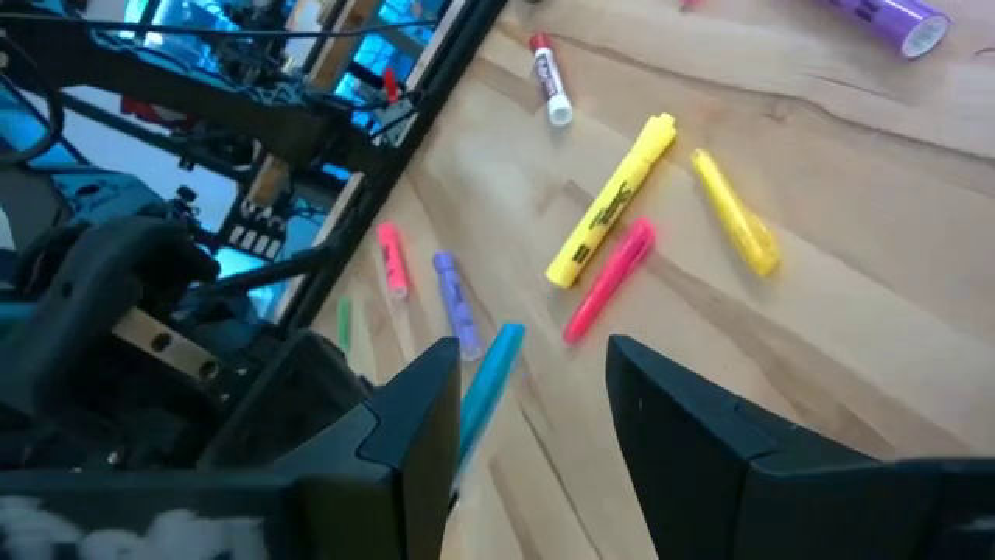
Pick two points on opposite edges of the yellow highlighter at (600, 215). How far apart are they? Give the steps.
Real size ≈ 12.1 cm
Edges: (553, 283), (670, 116)
Size in pixels = √((670 - 553)² + (283 - 116)²) = 204 px
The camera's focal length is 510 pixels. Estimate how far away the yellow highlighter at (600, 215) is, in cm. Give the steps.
Distance from the camera = focal length × real size / size in pixels = 510 × 12.1 / 204 = 30.2 cm
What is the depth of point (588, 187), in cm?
34.9
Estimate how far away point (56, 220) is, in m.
0.257
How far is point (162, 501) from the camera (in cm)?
3.4
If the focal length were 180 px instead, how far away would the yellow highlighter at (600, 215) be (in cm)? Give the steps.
Distance from the camera = focal length × real size / size in pixels = 180 × 12.1 / 204 = 10.7 cm
